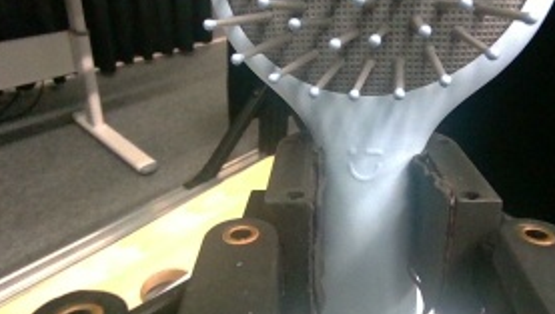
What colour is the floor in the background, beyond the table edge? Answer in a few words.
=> Dark grey
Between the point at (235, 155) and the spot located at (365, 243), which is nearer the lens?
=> The spot located at (365, 243).
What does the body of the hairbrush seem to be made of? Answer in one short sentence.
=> It seems to be made of smooth plastic.
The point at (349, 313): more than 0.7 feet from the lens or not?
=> No.
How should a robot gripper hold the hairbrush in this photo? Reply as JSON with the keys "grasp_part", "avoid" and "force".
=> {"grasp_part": "handle", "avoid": "bristles", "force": "firm but moderate"}
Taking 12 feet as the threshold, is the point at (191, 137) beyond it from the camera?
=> No.
